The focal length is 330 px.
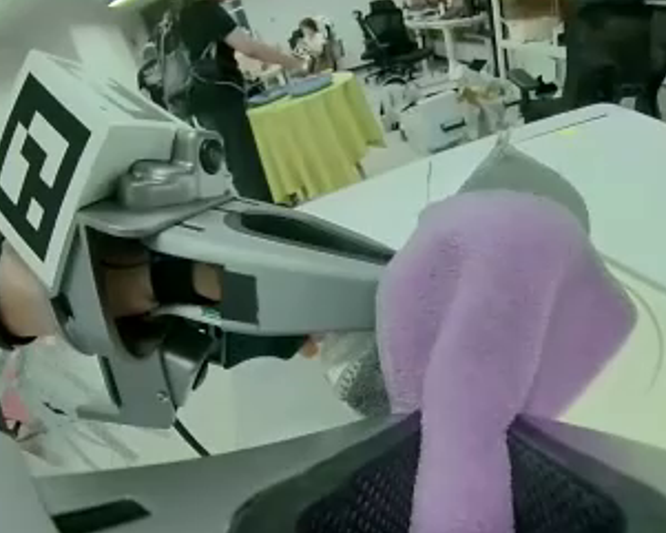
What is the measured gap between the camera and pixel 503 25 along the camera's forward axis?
207.0 centimetres

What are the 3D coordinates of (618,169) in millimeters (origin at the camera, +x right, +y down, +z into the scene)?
(321, -117, 279)

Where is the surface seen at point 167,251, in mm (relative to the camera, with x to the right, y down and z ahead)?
(-62, -5, 129)

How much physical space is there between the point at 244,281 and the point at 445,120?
2226 millimetres

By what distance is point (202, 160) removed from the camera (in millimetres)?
166

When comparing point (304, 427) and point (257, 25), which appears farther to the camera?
point (257, 25)

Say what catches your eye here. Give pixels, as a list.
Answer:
- purple cloth (487, 319)

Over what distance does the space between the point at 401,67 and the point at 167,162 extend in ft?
13.828

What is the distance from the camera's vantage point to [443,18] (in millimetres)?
3253

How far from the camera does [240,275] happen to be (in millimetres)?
129

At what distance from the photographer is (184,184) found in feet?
0.506

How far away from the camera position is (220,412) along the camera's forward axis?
0.282m

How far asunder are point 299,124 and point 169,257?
1.571 m

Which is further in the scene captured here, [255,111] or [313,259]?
[255,111]

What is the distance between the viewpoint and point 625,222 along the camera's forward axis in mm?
227

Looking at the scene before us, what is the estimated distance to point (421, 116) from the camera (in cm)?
196.4

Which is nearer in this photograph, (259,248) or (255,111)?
(259,248)

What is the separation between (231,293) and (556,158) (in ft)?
1.316
